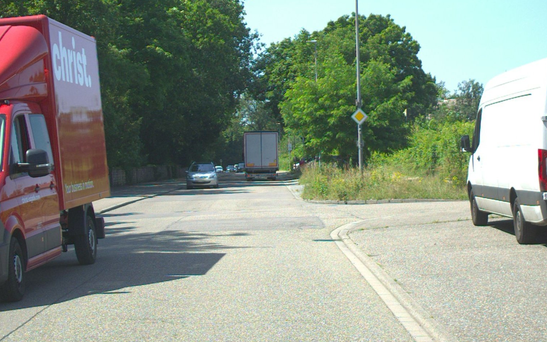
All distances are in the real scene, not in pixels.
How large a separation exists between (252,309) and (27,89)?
4.62 metres

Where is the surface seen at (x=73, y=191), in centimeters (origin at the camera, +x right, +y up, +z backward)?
(-260, -27, -1622)

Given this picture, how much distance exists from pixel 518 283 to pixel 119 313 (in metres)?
4.41

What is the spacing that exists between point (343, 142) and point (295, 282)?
4541cm

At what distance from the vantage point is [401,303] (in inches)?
496

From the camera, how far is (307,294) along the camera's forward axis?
525 inches

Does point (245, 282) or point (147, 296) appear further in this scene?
point (245, 282)

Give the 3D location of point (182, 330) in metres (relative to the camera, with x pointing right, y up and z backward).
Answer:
(-0.79, -1.37, -10.74)

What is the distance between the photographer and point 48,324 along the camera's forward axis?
11352mm

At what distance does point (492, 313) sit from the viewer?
37.4 ft

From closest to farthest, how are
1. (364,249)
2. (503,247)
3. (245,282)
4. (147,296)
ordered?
(147,296) < (245,282) < (503,247) < (364,249)

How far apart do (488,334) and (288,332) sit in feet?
5.58

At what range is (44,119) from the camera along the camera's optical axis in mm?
15450

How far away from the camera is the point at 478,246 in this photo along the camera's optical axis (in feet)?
60.0

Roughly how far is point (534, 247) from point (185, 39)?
60.0m

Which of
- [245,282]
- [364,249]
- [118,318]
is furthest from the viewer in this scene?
[364,249]

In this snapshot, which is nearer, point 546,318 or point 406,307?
point 546,318

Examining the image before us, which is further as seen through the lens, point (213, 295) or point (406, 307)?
point (213, 295)

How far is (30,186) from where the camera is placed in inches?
550

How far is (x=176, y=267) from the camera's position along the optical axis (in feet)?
54.9

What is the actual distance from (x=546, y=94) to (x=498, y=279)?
3753mm

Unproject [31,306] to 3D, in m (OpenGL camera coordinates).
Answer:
(-2.49, -1.39, -12.82)

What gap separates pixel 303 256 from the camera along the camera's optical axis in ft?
60.3
